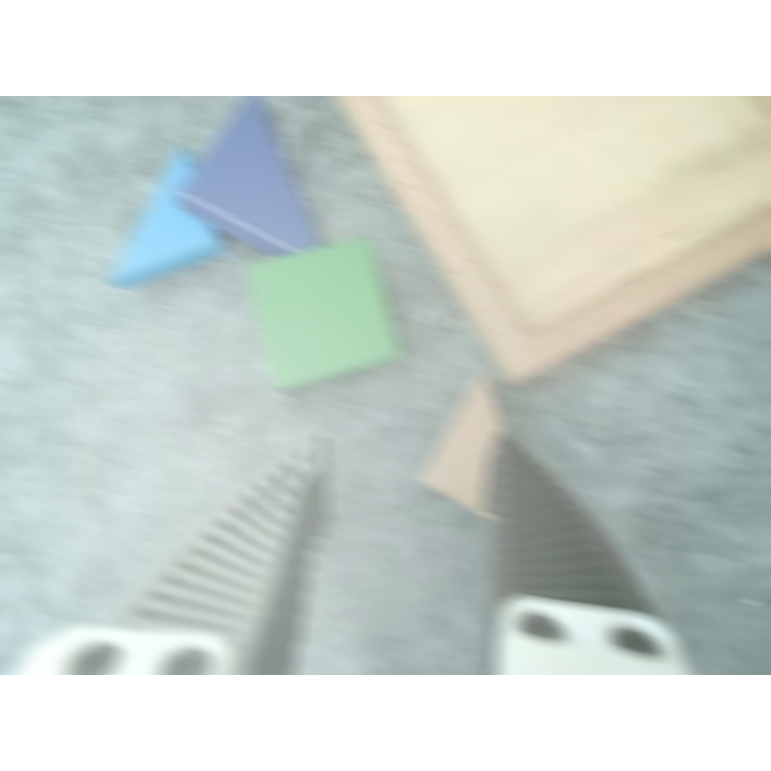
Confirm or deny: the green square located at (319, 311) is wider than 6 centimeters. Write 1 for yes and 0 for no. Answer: 0
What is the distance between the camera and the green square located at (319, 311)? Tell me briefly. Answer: Depth: 13.1 centimeters.
